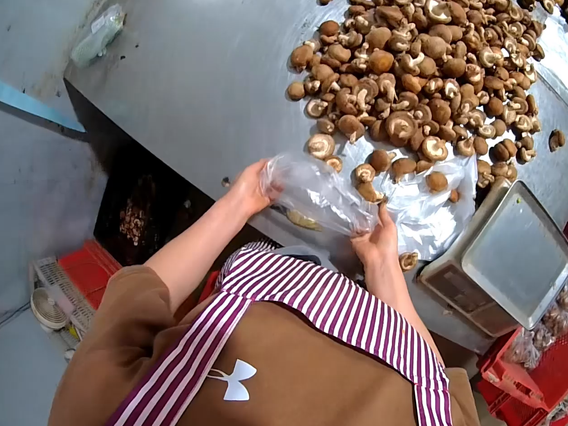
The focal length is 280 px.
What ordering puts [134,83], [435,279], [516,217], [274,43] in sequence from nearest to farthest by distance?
1. [516,217]
2. [435,279]
3. [274,43]
4. [134,83]

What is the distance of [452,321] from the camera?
57.5 centimetres

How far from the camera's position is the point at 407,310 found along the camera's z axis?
41.8 centimetres

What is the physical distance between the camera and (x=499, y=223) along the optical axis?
43.9cm

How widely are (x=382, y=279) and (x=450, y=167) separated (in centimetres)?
29.8

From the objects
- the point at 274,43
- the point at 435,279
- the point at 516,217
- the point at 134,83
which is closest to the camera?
the point at 516,217

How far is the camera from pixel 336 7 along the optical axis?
1.799 feet

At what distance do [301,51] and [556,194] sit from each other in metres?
0.788

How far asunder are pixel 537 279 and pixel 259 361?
2.118ft

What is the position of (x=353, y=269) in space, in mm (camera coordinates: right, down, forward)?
(161, 134, 628)

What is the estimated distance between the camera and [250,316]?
0.242 m

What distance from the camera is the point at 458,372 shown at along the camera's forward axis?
12.87 inches

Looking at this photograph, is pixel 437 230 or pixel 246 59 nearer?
pixel 437 230

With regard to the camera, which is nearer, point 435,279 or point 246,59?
point 435,279

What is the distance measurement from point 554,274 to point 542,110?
46.0cm

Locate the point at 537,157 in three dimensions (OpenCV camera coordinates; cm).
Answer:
(65.4, -15.1, 48.8)

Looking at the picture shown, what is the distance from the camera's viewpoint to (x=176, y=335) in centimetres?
20.5

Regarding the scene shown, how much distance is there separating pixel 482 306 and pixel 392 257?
32.0 cm

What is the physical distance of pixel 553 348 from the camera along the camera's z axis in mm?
819

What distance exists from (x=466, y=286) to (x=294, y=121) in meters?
0.543

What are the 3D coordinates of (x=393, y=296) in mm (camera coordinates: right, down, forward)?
(181, 144, 428)

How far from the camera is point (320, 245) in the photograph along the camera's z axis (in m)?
0.629

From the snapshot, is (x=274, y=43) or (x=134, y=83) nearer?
(x=274, y=43)
